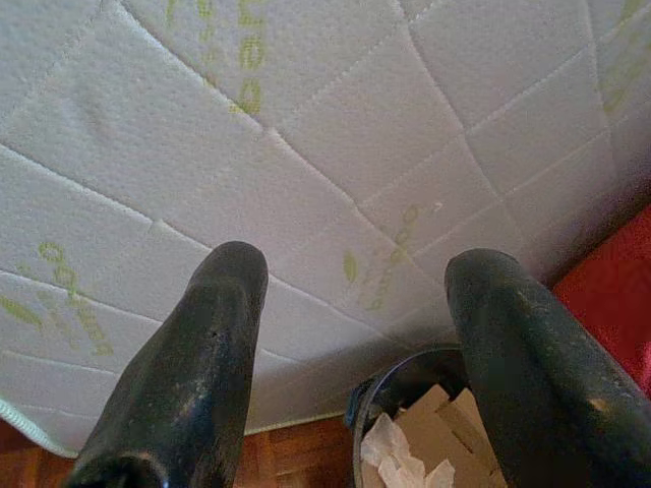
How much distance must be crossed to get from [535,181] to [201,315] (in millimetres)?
388

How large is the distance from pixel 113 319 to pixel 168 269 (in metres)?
0.083

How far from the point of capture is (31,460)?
579mm

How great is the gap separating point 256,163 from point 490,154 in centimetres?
19.2

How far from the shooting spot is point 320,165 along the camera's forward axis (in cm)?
29.8

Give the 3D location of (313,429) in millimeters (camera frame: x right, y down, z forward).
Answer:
(-21, 301, 693)

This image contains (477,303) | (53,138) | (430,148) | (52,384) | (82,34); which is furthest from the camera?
(52,384)

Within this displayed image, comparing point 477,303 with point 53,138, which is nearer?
point 477,303

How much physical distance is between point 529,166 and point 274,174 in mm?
229

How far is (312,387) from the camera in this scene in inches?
24.02

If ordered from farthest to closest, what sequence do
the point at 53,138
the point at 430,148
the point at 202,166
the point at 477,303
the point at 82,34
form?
the point at 430,148
the point at 202,166
the point at 53,138
the point at 82,34
the point at 477,303

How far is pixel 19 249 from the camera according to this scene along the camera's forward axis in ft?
0.933

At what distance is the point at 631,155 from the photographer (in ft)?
1.284

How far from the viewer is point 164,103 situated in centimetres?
23.3

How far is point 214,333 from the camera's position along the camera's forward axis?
6.6cm

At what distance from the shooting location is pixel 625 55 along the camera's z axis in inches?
11.70

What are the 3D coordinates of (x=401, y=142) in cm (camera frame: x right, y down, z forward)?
(5.5, -7.8, 30.3)

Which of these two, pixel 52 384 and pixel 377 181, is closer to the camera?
pixel 377 181

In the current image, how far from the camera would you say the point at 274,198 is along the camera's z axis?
0.311m

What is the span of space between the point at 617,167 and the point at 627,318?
0.158 m

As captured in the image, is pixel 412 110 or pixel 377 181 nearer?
pixel 412 110

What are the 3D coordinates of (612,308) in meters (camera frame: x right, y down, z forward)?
(0.304, 0.062, 0.436)

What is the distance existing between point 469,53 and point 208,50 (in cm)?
16.1
